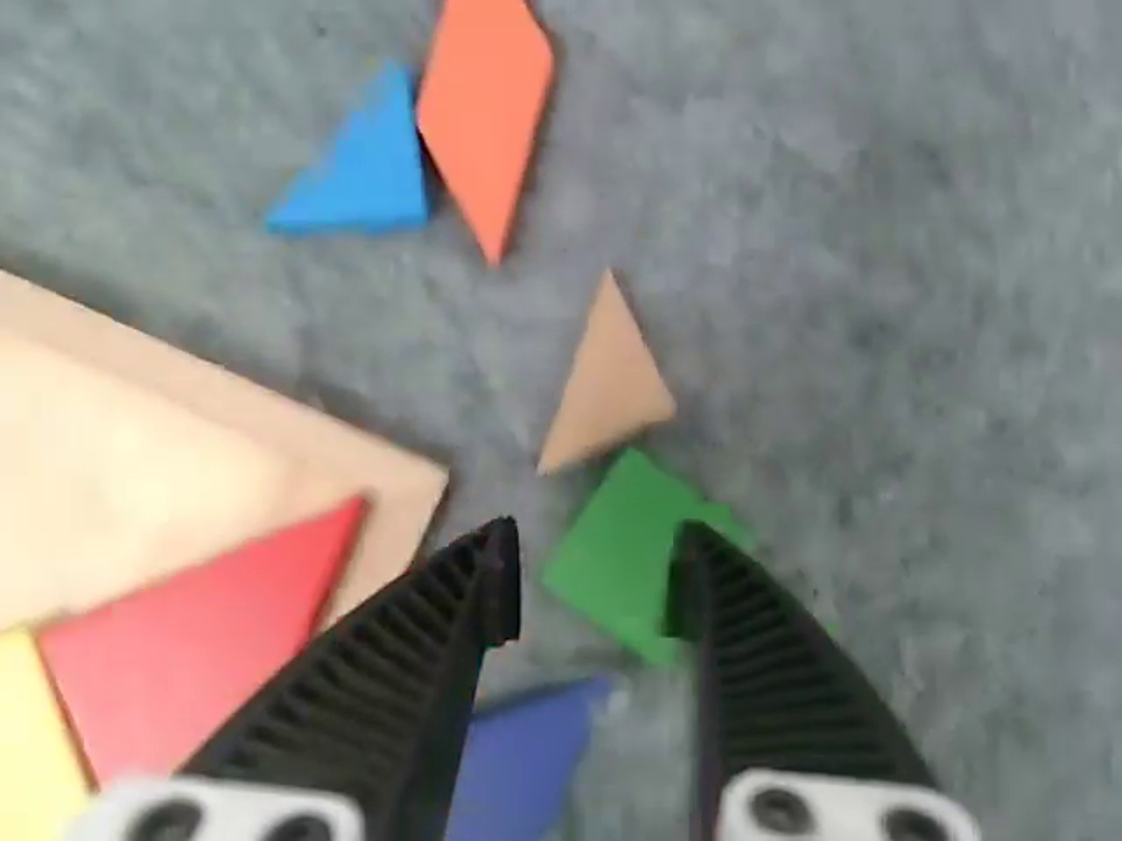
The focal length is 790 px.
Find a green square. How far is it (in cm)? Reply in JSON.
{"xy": [619, 556], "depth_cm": 18.1}
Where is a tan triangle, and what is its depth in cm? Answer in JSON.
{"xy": [603, 382], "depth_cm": 18.5}
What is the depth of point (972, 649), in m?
0.200
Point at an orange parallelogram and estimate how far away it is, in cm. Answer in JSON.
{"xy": [484, 111], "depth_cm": 18.3}
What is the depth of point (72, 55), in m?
0.185
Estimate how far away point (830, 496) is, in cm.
19.8
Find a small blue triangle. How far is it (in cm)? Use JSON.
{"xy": [365, 169], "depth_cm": 18.1}
